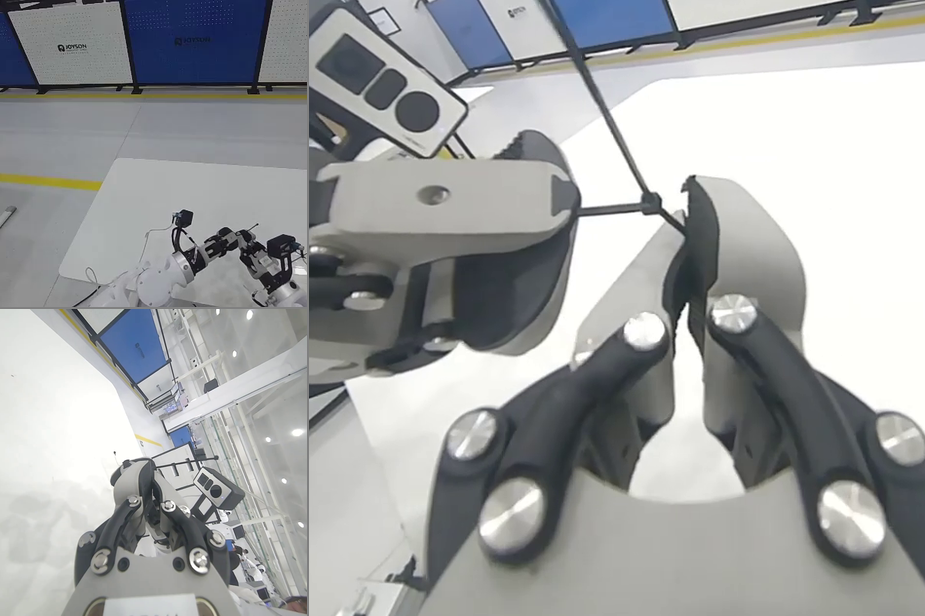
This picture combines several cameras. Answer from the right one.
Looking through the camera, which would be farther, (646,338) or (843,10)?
(843,10)

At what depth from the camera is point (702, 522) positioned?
6.5 centimetres

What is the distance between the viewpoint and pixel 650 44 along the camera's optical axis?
8.848ft

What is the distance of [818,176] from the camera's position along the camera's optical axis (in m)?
0.328

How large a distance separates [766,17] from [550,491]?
8.605 feet

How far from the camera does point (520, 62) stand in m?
3.655

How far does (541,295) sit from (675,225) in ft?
0.124

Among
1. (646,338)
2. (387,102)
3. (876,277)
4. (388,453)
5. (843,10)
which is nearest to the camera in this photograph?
(646,338)

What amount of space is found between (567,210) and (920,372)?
0.660 ft

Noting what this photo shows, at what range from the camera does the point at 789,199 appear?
1.081 feet

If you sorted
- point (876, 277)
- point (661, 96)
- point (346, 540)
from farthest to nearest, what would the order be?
point (346, 540), point (661, 96), point (876, 277)

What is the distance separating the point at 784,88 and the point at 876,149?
0.181 metres

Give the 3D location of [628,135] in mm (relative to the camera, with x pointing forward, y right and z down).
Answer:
(542, 14, -224)

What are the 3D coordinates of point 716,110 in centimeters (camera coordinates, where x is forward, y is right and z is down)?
(48.2, 11.8, -24.0)

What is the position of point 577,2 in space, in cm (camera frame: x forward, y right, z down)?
(278.8, -30.3, -214.2)

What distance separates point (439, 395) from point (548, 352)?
92mm

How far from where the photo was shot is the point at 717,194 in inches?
4.13

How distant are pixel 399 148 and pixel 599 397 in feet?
0.594

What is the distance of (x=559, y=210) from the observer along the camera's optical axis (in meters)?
0.106

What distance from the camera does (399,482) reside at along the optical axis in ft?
1.154

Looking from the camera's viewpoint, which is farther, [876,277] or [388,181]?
[876,277]

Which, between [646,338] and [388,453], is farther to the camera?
[388,453]

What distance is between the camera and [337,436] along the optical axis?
161.7 cm
